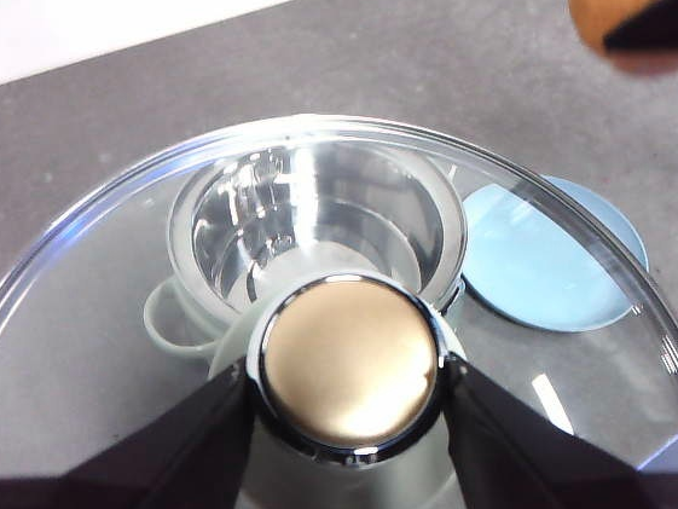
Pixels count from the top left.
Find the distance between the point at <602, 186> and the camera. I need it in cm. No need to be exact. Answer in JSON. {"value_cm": 65}
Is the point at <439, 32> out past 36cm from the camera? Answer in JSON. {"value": true}
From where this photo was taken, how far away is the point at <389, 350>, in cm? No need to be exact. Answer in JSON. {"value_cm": 11}
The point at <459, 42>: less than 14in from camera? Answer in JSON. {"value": false}
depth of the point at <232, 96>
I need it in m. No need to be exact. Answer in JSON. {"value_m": 0.73}
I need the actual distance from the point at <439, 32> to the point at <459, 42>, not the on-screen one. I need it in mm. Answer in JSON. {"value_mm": 38}
